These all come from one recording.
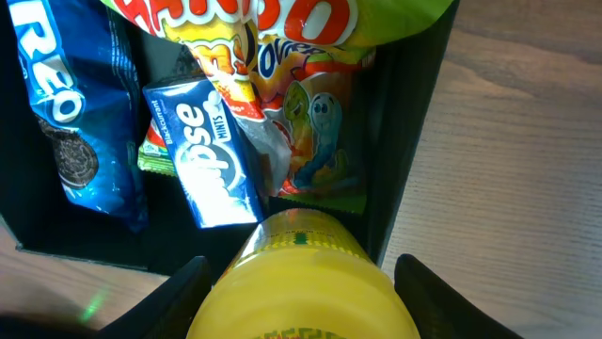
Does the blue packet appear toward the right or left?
left
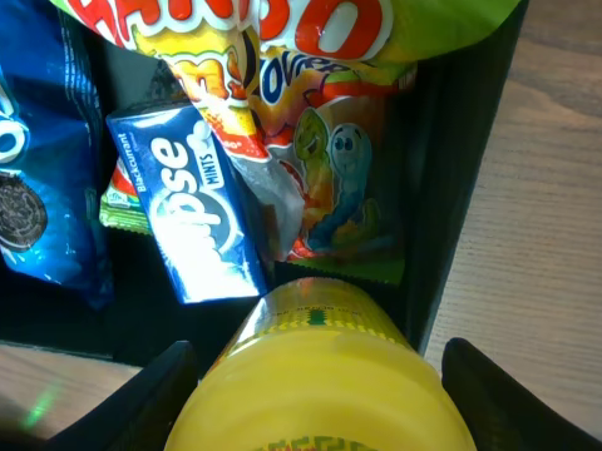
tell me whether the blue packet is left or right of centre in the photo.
left
